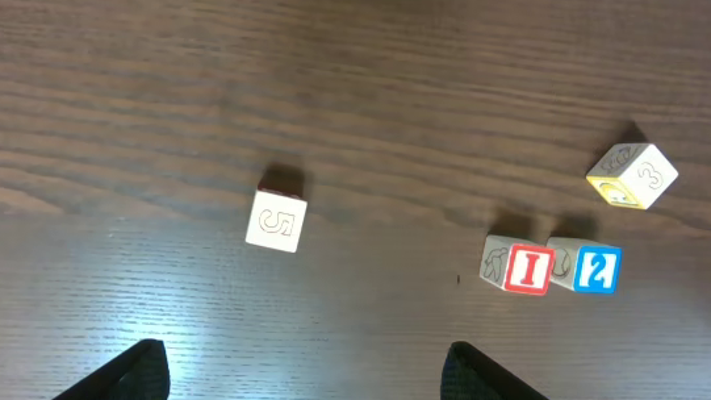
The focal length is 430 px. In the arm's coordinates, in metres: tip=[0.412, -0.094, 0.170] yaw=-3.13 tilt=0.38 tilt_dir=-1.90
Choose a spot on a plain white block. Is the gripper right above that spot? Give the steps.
Plain white block: at (279, 211)
Going straight down, the gripper lands at: (266, 245)
Offset right in the picture ≈ 0.007 m
Offset up in the picture ≈ 0.020 m
Picture right, in the arm's axes = (cos(yaw), sin(yaw)) = (cos(-3.13), sin(-3.13)) = (-1.000, -0.012)
Picture up, in the arm's axes = (-sin(yaw), cos(yaw)) = (0.012, -1.000)
Move = offset right · picture right + offset up · picture up = 0.007 · (-1.000, -0.012) + 0.020 · (0.012, -1.000) = (-0.007, -0.020) m
Goal = tip + move = (0.412, -0.094) + (-0.007, -0.020) = (0.405, -0.114) m
Distance to move = √((-0.007)² + (-0.020)²) = 0.021 m
Lined up (within 0.02 m)? 0.021 ≥ 0.02, so no
